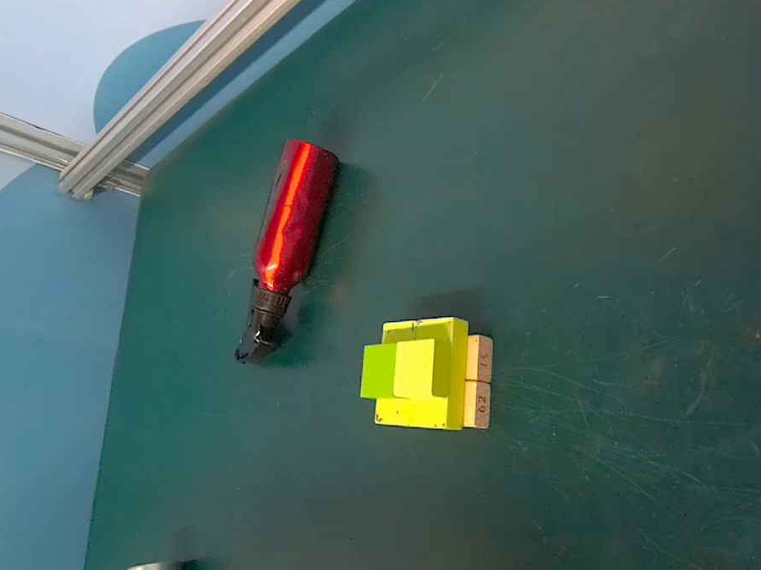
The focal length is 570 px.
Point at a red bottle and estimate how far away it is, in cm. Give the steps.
Location: (307, 171)
Edge pixels: (255, 355), (313, 145)
Apparent size = sqrt((313 - 255)^2 + (355 - 145)^2) = 218 px
Real size ≈ 16.8 cm
Depth = focal length * real size / apparent size = 570 * 16.8 / 218 = 43.9 cm
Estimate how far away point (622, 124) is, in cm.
31.7
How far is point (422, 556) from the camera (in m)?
0.349
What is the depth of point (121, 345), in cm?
76.2
